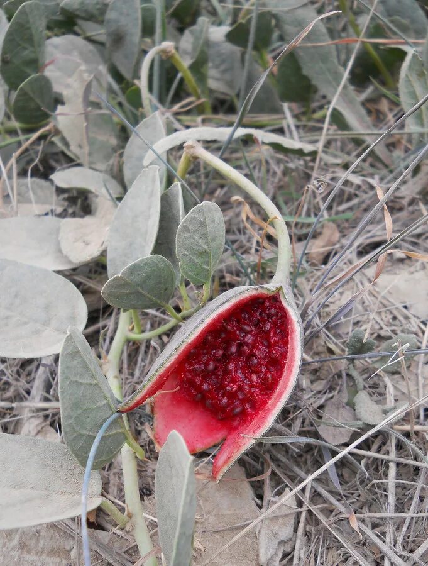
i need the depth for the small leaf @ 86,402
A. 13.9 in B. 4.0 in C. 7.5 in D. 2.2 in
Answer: C.
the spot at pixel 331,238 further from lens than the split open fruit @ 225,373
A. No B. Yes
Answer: B.
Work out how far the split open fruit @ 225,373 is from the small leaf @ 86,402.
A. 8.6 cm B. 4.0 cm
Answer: B.
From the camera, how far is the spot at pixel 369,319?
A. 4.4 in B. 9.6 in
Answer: B.
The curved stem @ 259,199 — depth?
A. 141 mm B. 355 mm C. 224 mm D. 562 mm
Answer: C.
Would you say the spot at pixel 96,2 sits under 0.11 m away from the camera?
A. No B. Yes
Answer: A.
